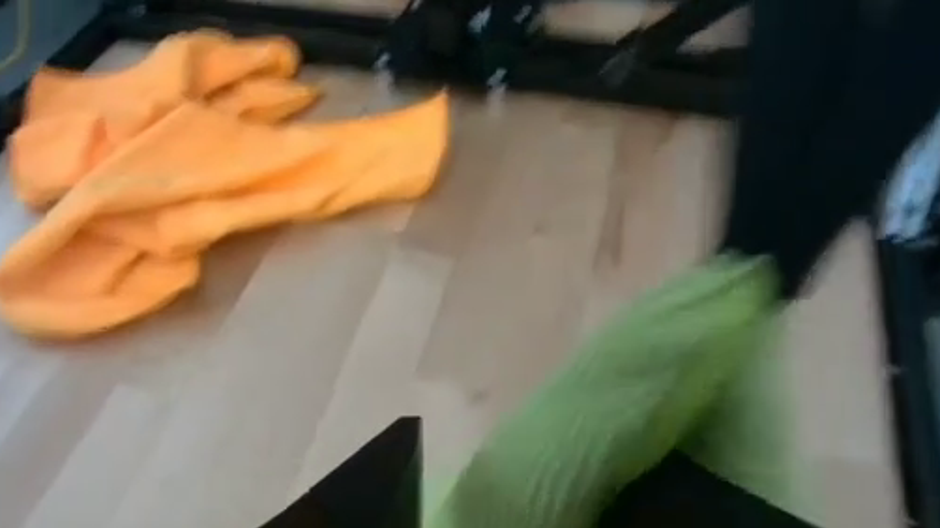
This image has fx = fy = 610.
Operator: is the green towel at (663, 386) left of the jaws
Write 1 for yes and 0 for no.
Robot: 0
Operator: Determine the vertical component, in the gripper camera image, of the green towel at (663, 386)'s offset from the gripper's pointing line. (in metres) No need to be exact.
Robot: up by 0.02 m
